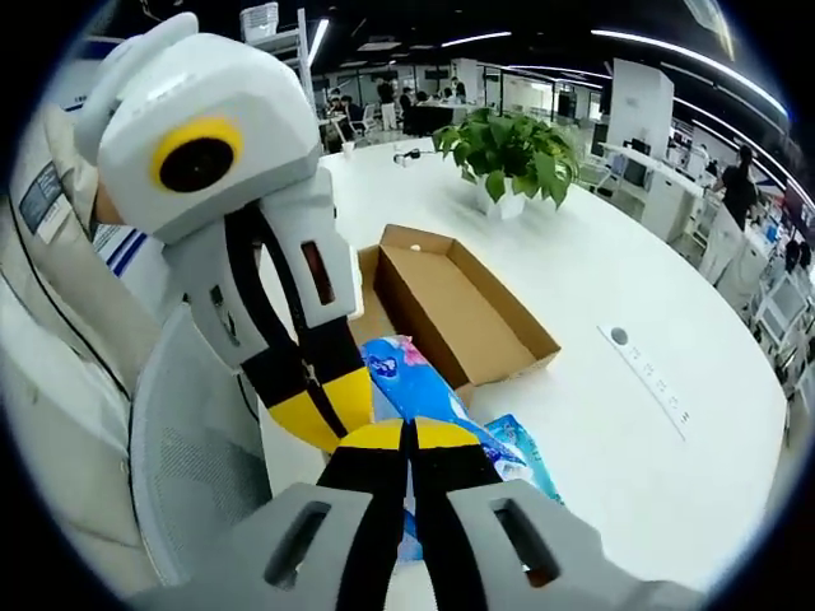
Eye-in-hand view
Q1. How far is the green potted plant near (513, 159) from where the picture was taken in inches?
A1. roughly 20.2 inches

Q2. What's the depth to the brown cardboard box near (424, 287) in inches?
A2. roughly 15.2 inches

